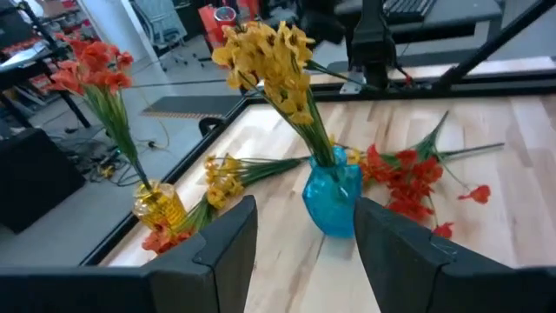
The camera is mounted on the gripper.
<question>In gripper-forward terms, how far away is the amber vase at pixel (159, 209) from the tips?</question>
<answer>0.297 metres.</answer>
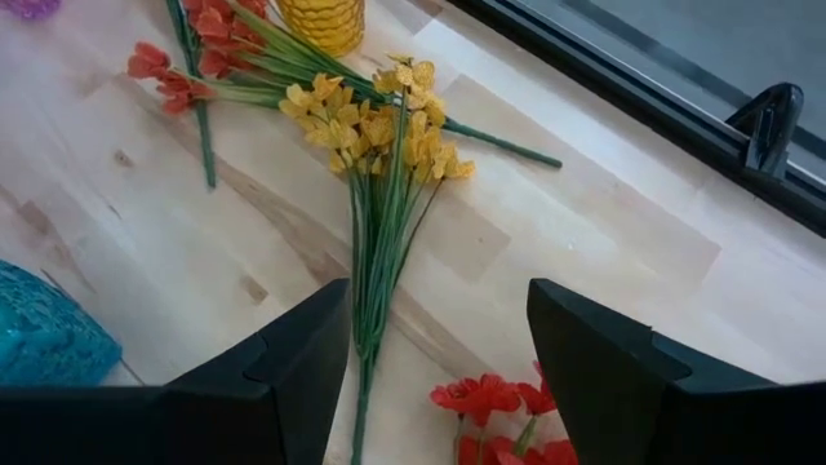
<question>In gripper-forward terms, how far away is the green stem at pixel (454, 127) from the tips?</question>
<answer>0.218 metres.</answer>
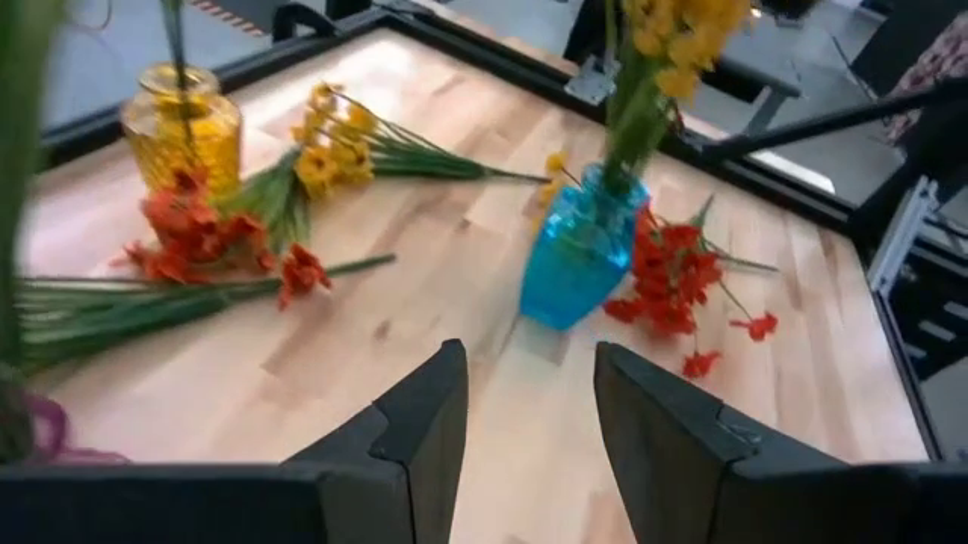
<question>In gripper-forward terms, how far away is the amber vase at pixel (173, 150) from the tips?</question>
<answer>0.235 metres.</answer>
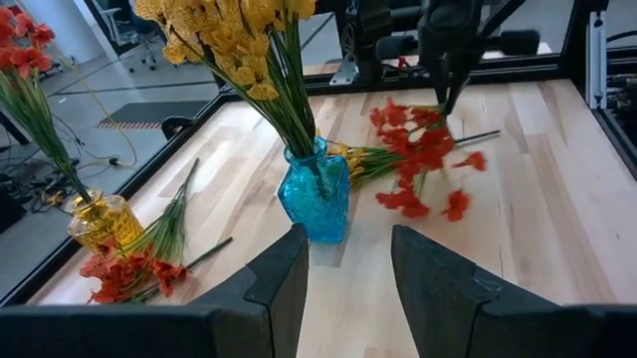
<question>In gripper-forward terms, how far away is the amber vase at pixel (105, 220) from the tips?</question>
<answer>0.267 metres.</answer>
